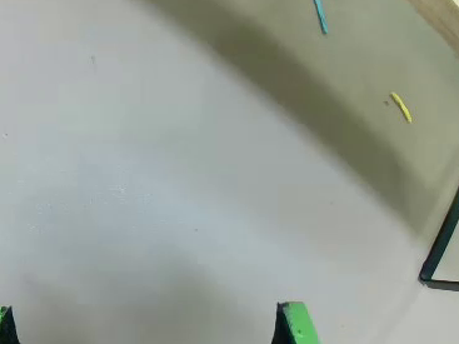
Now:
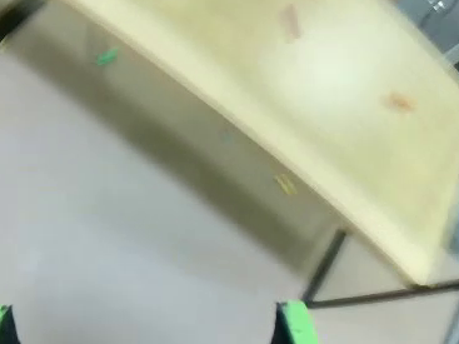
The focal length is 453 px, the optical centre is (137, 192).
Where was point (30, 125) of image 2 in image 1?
[32, 10]
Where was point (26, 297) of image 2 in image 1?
[27, 273]
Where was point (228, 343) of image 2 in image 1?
[323, 337]
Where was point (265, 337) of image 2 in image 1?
[372, 326]
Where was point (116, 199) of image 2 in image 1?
[167, 119]
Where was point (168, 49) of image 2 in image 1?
out of view
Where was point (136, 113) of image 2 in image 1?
out of view
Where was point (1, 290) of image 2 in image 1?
out of view
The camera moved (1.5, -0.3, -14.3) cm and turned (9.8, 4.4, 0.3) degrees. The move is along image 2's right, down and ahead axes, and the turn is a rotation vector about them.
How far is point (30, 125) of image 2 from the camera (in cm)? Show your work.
Same point in image 1: (32, 10)
Lens distortion: too large to triangulate
Estimated depth ≈ 40.0 cm
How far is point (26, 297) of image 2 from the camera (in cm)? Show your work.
Same point in image 1: (27, 273)
Lens distortion: small
Without the rotation = (27, 273) rotated by (-9.8, -4.4, -0.3) degrees = (-16, 360)
Disparity in y = 360 − 297 = 63 px
Pixels from centre = 360 − 192 = 168 px
Depth = (focal length × move down − pixels from centre × move ahead) ÷ disparity = (453 × (-0.3) − 168 × (-14.3)) ÷ 63 = (-135.9 − (-2402.4)) ÷ 63 = 2266.5 ÷ 63 = 36.0 cm
